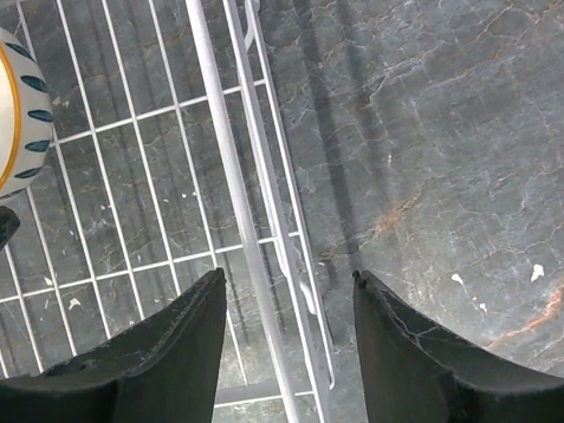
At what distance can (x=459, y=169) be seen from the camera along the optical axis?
0.279 metres

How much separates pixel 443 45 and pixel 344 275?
15.3 centimetres

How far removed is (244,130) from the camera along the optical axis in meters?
0.301

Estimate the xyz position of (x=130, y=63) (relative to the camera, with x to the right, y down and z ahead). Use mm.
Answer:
(-100, -98, 312)

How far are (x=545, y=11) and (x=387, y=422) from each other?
10.39 inches

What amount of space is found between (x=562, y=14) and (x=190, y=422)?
0.950 feet

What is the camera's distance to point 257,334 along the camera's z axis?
1.027 ft

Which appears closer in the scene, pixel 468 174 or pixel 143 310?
pixel 468 174

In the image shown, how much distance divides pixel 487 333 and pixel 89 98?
30.5cm

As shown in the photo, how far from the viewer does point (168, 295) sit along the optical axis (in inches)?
12.71

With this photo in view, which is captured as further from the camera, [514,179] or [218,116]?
[514,179]

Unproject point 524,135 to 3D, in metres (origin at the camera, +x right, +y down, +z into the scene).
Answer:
(0.144, -0.045, 0.271)

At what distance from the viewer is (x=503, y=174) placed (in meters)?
0.275

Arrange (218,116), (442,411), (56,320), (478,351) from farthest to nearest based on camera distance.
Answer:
(56,320), (218,116), (478,351), (442,411)

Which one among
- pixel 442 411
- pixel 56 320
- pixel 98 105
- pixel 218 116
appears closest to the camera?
pixel 442 411

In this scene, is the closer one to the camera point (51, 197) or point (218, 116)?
point (218, 116)

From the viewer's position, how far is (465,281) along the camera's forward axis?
0.284 meters

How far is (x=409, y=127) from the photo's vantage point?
282 mm

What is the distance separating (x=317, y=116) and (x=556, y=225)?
0.523 feet

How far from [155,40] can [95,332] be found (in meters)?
0.209

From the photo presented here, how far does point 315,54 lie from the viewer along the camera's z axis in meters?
0.289

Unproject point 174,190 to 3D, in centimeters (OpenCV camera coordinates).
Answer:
(-7.2, -1.4, 31.4)

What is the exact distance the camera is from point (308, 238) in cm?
30.0
